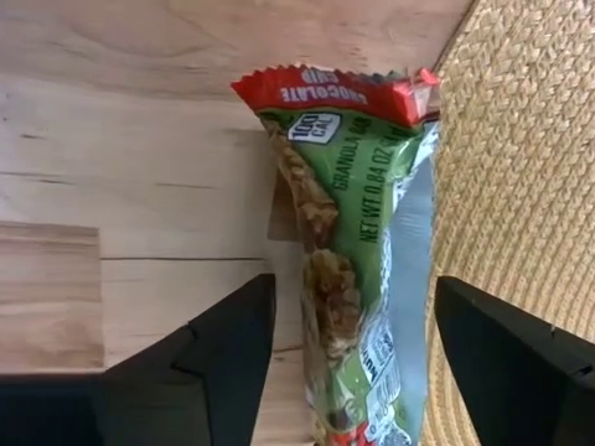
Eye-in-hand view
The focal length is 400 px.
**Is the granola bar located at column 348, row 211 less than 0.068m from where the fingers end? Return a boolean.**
True

